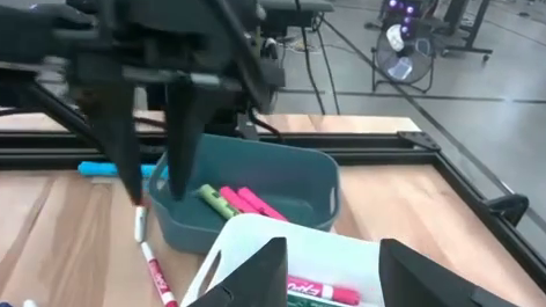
Distance from the claw tips to the teal bin at column 273, row 178 is estimated at 0.38 m.
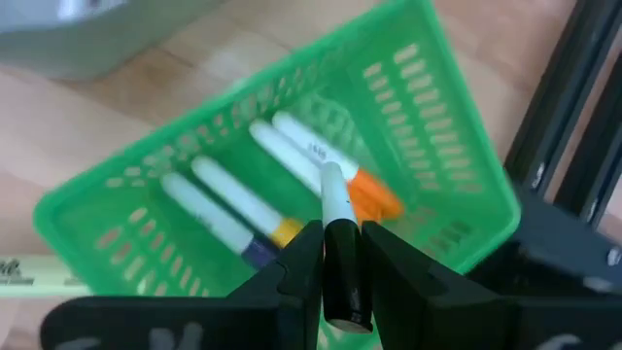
Distance from the claw tips to the green slotted plastic basket at column 427, row 116 is estimated at 0.07 m.
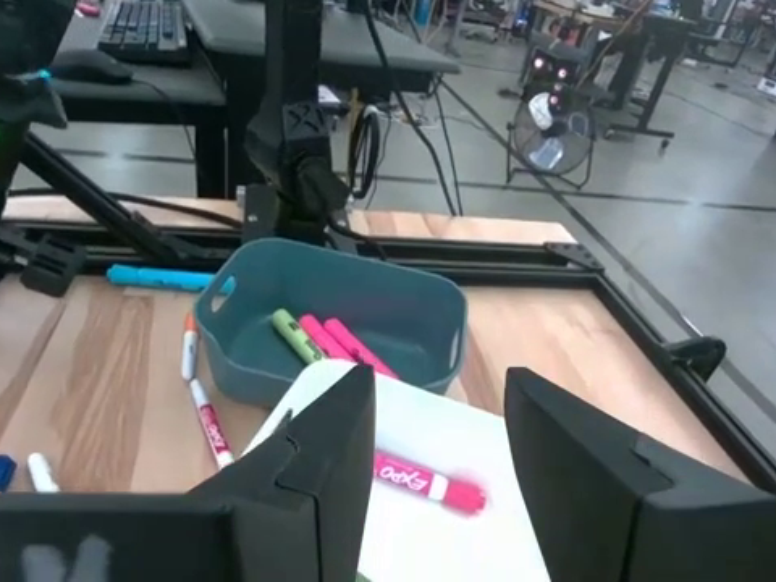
Distance from the claw tips to the white bin at column 495, row 518 is estimated at 0.30 m.
